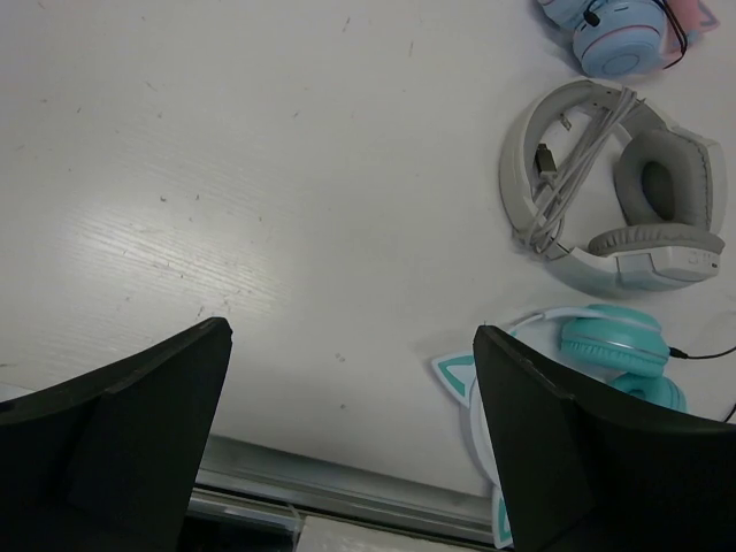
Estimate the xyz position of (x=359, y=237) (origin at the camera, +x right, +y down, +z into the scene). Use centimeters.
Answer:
(-0.8, -3.7, 39.4)

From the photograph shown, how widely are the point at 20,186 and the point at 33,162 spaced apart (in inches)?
0.80

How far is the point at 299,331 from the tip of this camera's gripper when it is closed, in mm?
230

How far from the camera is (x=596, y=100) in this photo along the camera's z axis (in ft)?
1.479

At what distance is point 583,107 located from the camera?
0.463 meters

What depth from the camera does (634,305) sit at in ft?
1.546

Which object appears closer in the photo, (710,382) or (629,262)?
(629,262)

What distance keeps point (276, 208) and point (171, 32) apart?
0.166 metres

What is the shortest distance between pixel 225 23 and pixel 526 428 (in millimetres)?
405

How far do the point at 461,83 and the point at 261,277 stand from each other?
269 millimetres

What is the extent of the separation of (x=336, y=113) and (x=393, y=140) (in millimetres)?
57

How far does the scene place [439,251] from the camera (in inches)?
16.29

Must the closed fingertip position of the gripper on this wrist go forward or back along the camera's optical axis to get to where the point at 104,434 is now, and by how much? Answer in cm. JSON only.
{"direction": "back", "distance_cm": 6.9}

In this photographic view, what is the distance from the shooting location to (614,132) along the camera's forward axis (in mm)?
482

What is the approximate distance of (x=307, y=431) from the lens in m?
0.367

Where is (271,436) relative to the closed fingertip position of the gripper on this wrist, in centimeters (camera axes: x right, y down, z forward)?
(-7.0, 10.8, 20.9)

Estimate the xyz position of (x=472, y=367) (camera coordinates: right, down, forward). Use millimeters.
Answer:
(90, 75, 391)

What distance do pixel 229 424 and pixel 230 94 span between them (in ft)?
0.879

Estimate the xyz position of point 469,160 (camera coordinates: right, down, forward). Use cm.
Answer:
(9.7, -11.5, 43.2)

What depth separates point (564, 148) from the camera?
463mm

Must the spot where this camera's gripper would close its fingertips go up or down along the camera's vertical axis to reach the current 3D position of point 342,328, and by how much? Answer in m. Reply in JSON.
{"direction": "down", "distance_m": 0.024}

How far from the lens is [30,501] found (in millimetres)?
64

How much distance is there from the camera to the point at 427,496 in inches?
15.42

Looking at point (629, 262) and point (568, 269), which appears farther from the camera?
point (568, 269)

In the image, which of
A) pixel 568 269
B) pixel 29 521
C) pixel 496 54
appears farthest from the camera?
pixel 496 54

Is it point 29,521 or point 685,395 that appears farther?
point 685,395

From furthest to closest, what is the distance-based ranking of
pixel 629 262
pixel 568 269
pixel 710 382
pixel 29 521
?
pixel 710 382 > pixel 568 269 > pixel 629 262 > pixel 29 521
